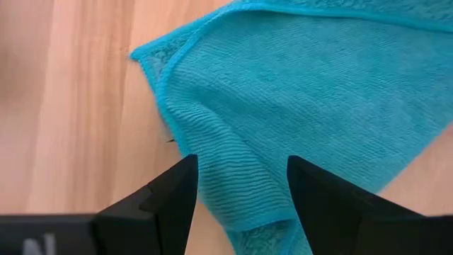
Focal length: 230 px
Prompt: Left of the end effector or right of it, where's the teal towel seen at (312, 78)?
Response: right

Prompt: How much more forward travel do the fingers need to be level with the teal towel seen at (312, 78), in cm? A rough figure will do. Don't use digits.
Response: four centimetres

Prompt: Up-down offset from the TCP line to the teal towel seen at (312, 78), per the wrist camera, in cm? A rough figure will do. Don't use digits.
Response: up: four centimetres

